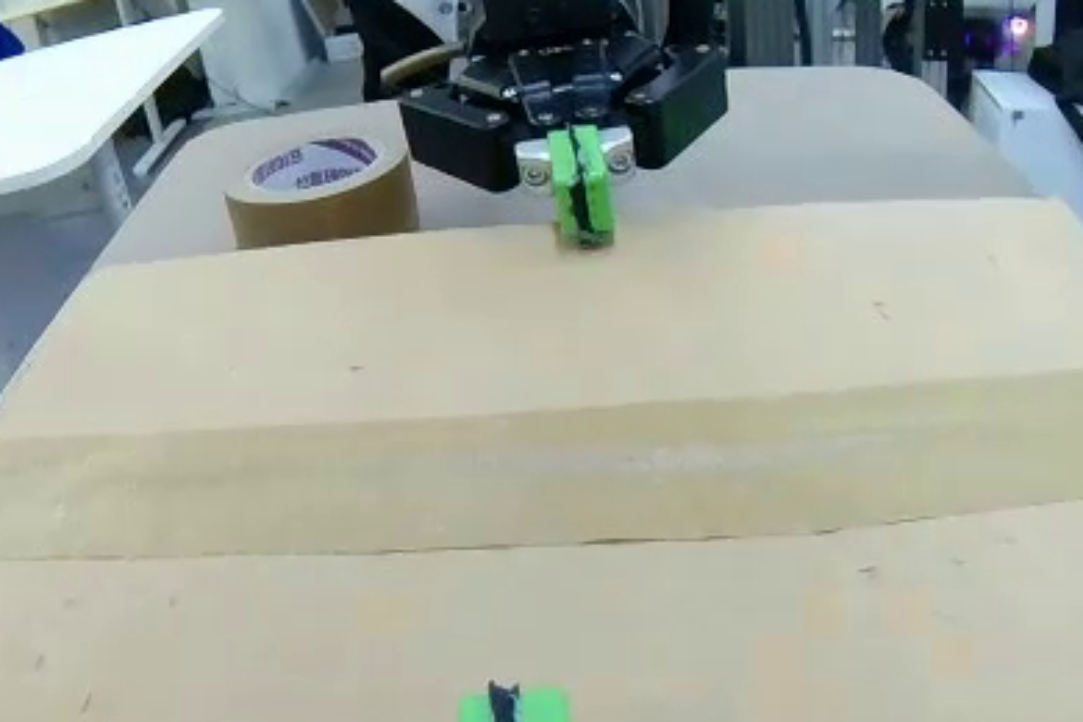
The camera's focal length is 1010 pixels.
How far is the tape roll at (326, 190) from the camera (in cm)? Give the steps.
Actual size ≈ 10.4 cm
Opposite edges: (226, 201), (411, 180)
Size in the image = sqrt((411 - 226)^2 + (201 - 180)^2) = 186 px
Depth = focal length * actual size / size in the image = 1010 * 10.4 / 186 = 56.5 cm
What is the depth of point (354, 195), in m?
0.525
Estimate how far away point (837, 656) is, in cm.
16.4
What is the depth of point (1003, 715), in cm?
14.7
